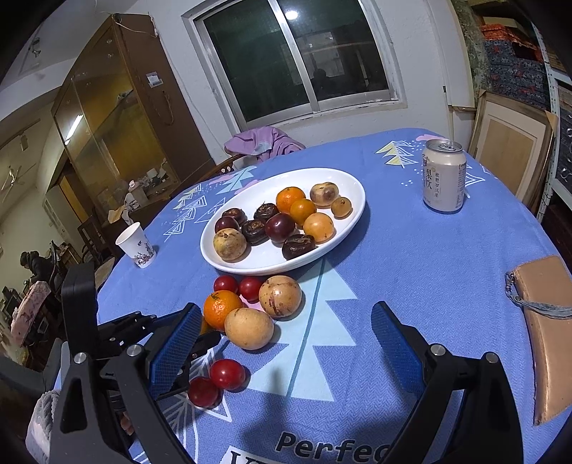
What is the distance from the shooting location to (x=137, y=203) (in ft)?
3.98

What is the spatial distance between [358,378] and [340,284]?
10.5cm

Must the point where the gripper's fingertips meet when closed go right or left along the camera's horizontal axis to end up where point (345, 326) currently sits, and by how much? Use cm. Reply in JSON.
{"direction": "right", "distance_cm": 5.3}

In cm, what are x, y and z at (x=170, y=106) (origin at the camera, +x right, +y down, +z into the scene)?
(-73.9, -86.8, 104.5)

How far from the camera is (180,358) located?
81 millimetres

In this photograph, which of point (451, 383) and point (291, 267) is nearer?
point (451, 383)

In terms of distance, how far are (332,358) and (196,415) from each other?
14.6 cm

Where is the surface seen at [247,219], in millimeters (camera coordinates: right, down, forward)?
(-70, -43, 384)

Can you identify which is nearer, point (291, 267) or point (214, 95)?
point (291, 267)

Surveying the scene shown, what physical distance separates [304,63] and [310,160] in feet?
3.55

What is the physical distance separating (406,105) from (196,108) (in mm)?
1380

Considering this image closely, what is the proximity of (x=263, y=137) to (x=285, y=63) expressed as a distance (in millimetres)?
622

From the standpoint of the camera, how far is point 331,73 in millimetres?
1067

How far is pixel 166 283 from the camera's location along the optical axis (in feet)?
1.10

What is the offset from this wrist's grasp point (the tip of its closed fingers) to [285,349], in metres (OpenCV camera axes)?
(-0.003, 0.063, 0.062)

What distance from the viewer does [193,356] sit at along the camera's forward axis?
167mm

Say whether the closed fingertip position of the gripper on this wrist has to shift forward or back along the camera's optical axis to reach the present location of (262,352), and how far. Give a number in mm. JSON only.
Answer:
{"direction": "forward", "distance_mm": 66}

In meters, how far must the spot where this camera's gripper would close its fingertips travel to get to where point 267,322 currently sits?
0.07

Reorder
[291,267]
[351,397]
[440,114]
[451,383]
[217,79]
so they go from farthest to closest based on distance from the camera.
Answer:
[217,79]
[440,114]
[291,267]
[351,397]
[451,383]

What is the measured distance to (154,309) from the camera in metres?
0.29

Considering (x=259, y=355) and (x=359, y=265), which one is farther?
(x=359, y=265)

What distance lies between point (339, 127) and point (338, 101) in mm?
201

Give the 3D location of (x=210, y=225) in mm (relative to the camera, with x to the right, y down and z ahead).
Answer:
(-132, -31, 360)

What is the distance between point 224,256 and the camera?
0.29 metres

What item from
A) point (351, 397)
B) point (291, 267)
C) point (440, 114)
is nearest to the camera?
point (351, 397)

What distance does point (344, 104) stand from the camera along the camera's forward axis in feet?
3.89

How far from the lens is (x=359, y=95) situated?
3.677 feet
